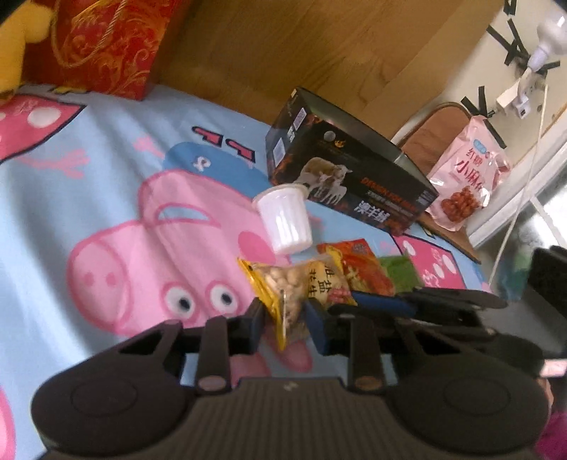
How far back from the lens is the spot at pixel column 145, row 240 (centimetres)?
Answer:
14.5 cm.
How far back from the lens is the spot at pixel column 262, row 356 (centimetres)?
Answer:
14.4 cm.
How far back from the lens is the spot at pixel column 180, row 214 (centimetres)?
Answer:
17.5 cm.
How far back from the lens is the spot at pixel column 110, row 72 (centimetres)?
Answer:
19.7 cm.
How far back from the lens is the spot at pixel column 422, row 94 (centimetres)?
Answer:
36.7 cm.
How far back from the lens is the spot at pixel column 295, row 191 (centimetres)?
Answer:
19.5 cm.
